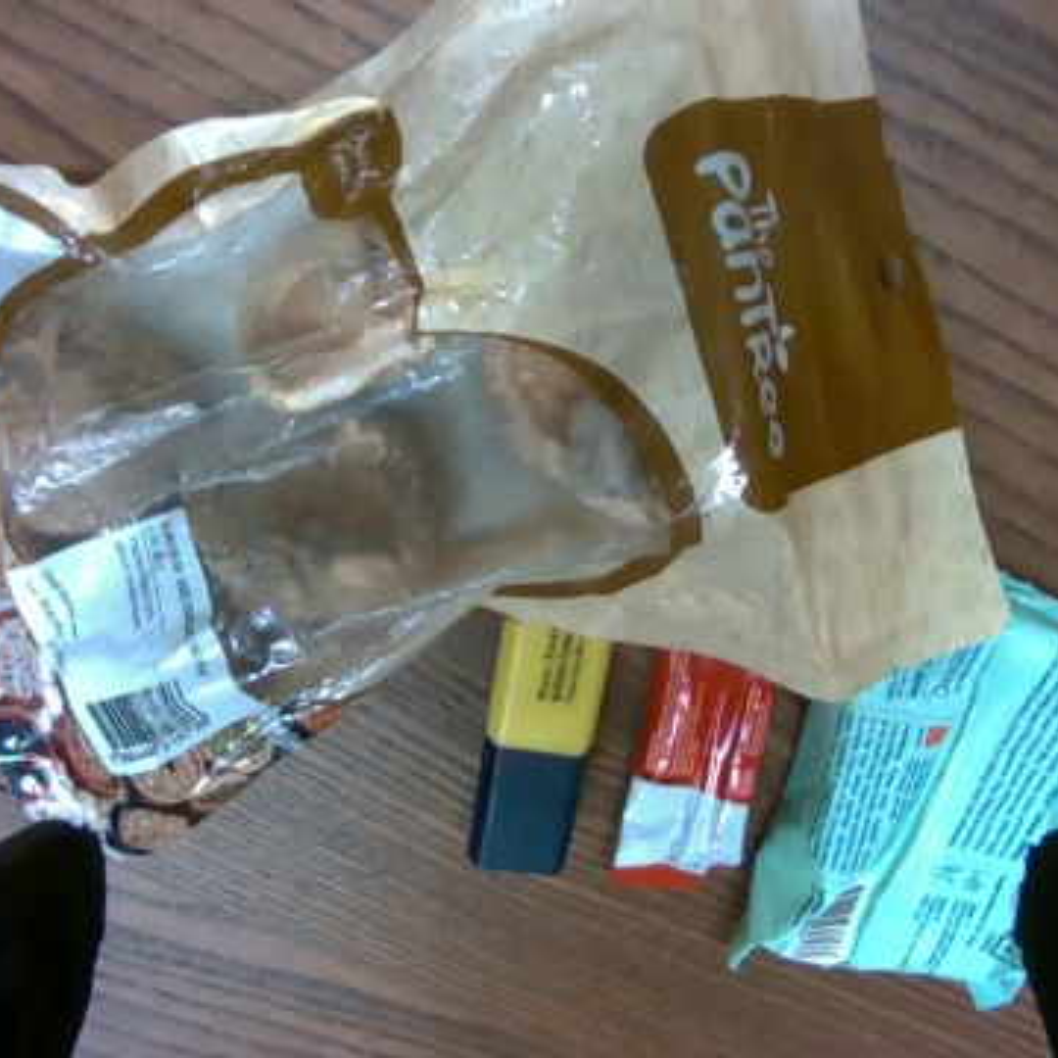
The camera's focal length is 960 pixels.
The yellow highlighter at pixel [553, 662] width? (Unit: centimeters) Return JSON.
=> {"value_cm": 2.3}
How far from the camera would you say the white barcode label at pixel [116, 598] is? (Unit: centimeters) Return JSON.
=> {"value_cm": 18.1}
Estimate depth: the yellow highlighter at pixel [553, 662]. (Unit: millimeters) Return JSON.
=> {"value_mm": 212}
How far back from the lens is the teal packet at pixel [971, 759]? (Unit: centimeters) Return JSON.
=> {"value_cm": 21.3}
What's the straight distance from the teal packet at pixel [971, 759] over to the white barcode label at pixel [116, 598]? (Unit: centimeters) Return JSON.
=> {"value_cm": 18.4}
